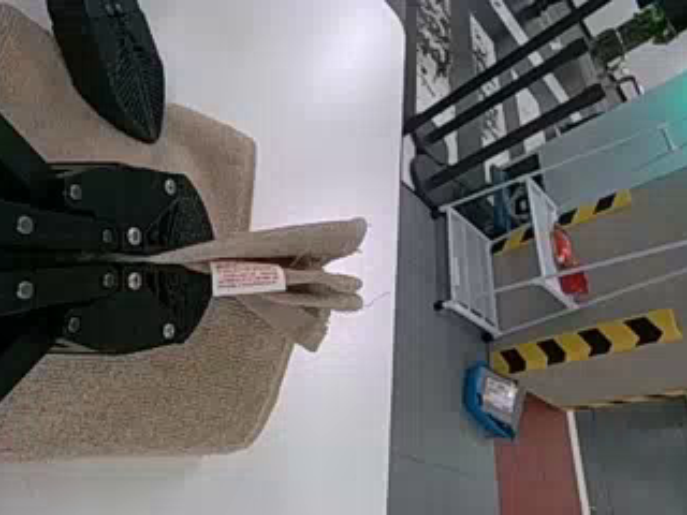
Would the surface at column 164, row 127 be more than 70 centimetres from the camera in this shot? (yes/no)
no
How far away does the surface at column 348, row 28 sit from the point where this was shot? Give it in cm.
Close to 59.1 centimetres.
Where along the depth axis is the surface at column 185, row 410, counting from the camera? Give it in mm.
Looks like 277 millimetres.
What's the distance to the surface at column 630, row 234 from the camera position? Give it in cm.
Its depth is about 194.3 centimetres.
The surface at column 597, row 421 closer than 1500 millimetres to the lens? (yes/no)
no
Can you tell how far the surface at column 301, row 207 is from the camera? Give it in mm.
The surface at column 301, row 207 sits about 424 millimetres away.
